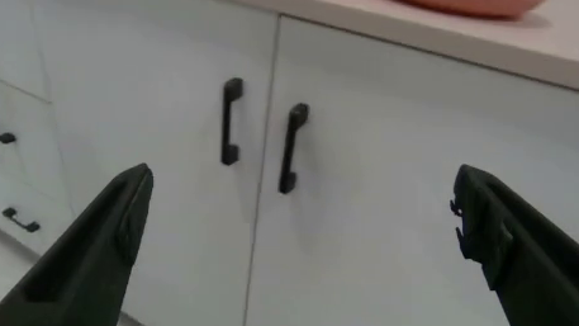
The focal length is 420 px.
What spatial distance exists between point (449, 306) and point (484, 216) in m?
0.361

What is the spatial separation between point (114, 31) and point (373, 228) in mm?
379

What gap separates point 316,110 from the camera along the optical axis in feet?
1.337

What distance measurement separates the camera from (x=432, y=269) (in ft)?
1.360

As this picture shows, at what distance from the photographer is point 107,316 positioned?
0.088 meters

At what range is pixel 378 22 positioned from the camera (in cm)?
33.3

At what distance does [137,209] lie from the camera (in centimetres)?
10.8

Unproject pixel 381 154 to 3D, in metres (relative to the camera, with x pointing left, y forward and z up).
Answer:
(-0.085, 0.391, 0.008)

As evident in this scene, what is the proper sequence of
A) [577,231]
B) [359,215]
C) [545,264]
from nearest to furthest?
1. [545,264]
2. [577,231]
3. [359,215]

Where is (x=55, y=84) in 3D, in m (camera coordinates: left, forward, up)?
(0.349, 0.612, 0.116)

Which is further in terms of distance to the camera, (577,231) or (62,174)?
(62,174)

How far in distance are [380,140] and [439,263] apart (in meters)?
0.137

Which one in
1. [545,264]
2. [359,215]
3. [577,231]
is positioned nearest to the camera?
[545,264]

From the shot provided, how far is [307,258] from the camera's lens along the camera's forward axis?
19.49 inches

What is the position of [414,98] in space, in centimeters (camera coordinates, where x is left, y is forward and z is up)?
(-10.4, 35.4, 5.4)

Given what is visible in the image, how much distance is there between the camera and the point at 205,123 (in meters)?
0.488

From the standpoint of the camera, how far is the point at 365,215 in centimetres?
42.8

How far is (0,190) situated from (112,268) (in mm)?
1000

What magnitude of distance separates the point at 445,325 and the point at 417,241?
105 mm

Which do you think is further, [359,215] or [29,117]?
[29,117]

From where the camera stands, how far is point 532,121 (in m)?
0.317

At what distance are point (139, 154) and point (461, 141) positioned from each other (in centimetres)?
41.9

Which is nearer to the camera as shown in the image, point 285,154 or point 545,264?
point 545,264
